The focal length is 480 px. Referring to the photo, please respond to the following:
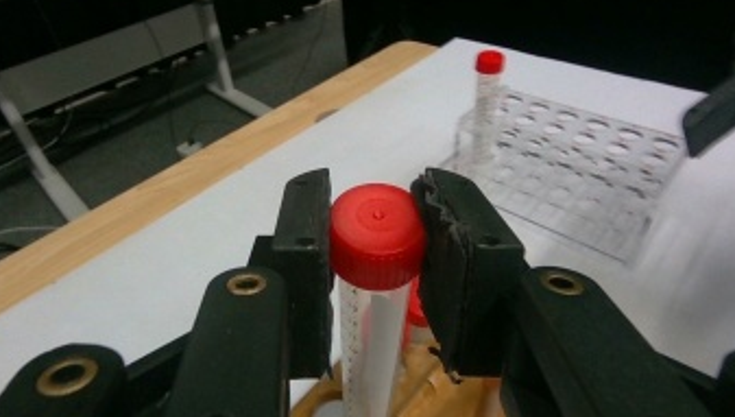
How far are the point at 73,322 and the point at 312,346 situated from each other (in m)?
0.347

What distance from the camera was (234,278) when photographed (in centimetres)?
7.0

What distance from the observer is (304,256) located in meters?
0.074

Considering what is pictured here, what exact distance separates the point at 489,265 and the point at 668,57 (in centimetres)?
102.7

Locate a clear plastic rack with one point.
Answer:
(579, 162)

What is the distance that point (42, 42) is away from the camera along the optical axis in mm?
1587

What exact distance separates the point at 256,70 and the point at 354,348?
2.150 metres

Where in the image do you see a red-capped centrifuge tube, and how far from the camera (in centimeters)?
(374,302), 9.2 centimeters

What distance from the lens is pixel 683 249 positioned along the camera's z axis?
37.4cm

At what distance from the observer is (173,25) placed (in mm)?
1654

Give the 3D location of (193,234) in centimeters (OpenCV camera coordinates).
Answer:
(-15.6, 2.3, 41.2)

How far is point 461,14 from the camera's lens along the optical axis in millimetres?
1245

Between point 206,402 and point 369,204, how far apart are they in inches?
1.89

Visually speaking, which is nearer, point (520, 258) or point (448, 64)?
point (520, 258)

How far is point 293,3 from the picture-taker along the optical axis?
246.7 cm

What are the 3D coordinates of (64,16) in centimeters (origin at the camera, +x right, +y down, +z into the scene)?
(-109.5, -69.4, 160.2)

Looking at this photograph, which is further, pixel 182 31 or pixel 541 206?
pixel 182 31

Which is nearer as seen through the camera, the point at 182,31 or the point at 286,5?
the point at 182,31

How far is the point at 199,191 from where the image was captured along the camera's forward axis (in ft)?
1.612
